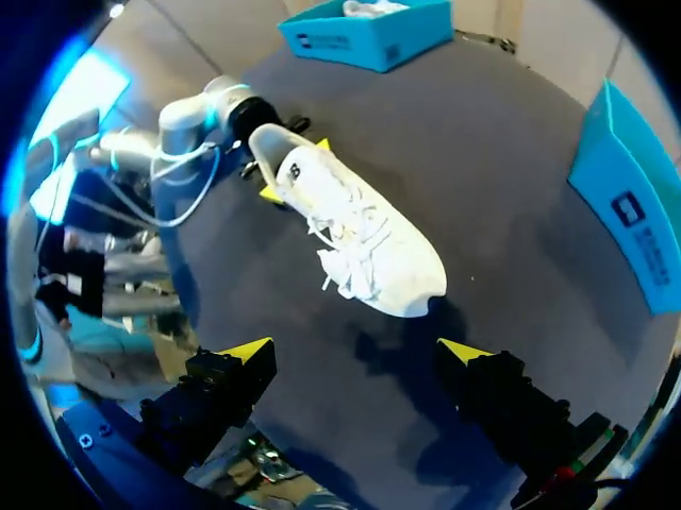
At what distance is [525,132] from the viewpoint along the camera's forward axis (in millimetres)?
251

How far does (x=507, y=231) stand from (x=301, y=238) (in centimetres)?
28.1

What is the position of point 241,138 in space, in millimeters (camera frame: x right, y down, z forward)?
(-167, -178, 258)

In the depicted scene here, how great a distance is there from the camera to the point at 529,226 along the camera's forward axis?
9.13 inches

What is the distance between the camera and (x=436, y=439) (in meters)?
0.212

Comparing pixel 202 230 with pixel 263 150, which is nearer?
pixel 263 150

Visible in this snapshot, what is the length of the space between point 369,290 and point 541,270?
23.0 centimetres

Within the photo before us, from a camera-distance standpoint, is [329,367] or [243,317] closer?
[329,367]

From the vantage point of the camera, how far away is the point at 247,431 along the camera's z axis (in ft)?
1.657

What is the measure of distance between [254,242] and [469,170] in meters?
0.342

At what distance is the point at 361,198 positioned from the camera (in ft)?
0.668

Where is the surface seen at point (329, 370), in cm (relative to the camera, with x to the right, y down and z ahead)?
(-3.5, 14.2, 26.6)

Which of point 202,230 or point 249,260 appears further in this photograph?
point 202,230

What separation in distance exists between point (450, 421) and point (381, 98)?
52.3 centimetres

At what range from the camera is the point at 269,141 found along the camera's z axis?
23.2cm

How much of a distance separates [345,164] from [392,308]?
22.6 cm

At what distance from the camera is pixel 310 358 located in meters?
0.275

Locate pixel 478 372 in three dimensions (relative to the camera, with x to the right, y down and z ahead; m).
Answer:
(0.049, 0.045, 0.073)

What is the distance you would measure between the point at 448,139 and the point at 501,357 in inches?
12.40

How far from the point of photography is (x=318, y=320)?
0.925 ft

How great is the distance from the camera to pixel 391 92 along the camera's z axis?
1.076ft

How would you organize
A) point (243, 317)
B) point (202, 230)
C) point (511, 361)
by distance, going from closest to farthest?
point (511, 361) < point (243, 317) < point (202, 230)

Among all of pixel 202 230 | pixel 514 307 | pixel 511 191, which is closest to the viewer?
pixel 514 307
